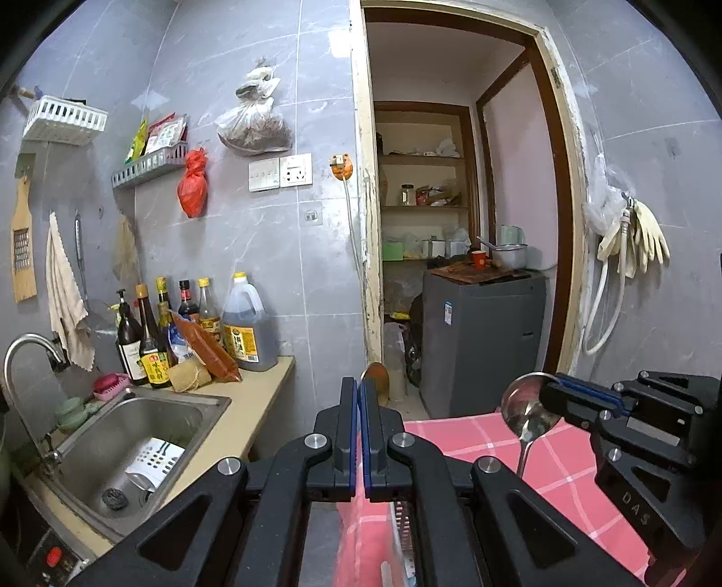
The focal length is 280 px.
In this picture, how far from the camera is the spot at pixel (440, 423), in millimeters? Format: JSON
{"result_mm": 462}
Tell me the distance from the viewpoint to the spot at pixel (329, 198). Report lengths in millimeters. Format: JSON
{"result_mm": 656}
Find the distance between the spot at pixel (556, 349) and the camera. Report lengths in millimeters. Format: JSON
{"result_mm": 837}
